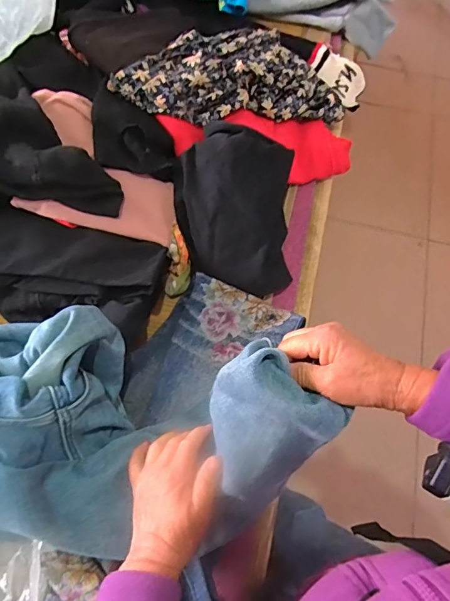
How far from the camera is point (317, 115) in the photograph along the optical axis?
0.76m

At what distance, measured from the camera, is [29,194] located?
0.57 metres

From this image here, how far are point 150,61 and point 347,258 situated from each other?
1.02 metres

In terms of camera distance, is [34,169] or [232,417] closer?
[232,417]

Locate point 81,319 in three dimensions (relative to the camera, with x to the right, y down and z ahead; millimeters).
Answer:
(-154, 20, 462)

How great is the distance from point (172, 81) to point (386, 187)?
3.822ft

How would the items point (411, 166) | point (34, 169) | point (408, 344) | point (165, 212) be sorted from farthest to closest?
1. point (411, 166)
2. point (408, 344)
3. point (165, 212)
4. point (34, 169)

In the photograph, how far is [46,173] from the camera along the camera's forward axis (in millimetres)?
568

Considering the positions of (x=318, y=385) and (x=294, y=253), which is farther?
(x=294, y=253)

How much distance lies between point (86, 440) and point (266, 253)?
0.34 metres

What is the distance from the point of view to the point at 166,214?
25.08 inches

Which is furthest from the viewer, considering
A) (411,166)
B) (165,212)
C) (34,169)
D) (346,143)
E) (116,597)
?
(411,166)

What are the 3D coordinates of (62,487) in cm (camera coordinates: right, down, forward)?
(-16.7, 19.2, 44.3)

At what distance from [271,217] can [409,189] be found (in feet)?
3.91

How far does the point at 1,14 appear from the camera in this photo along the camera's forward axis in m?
0.65

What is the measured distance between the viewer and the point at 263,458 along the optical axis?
0.37 meters

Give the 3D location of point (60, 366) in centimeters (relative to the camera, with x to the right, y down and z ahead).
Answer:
(-16.8, 6.8, 44.2)

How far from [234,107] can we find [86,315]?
44.3 cm

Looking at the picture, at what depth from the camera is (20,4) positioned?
67.4cm

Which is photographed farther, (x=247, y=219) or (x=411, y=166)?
(x=411, y=166)

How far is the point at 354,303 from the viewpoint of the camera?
1537 mm

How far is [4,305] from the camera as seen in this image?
1.977 feet

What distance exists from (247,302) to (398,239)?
3.445 feet
